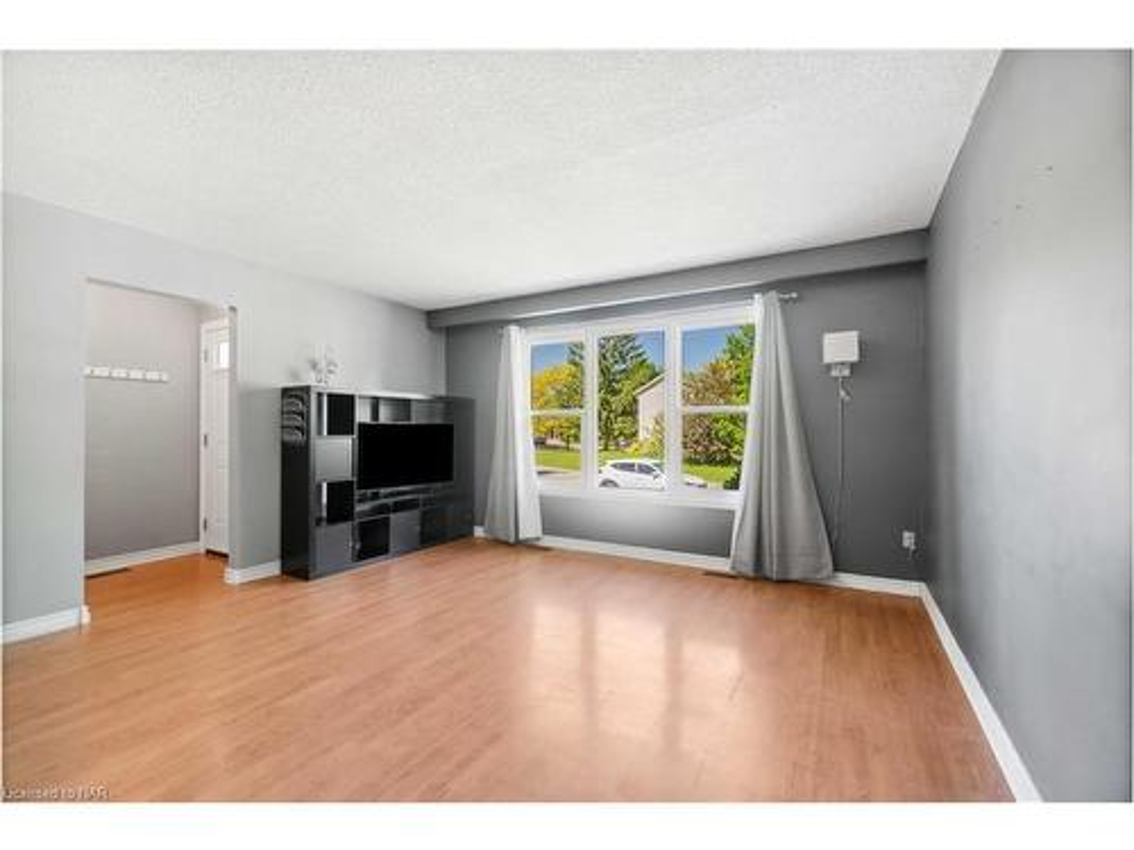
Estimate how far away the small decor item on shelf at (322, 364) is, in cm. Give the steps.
Edge pixels: (324, 346), (324, 387)
Real span: about 35.4 cm
Apparent span = 387 - 346 = 41 px
Focal length: about 510 px
Distance = focal length * real span / apparent span = 510 * 35.4 / 41 = 440.3 cm
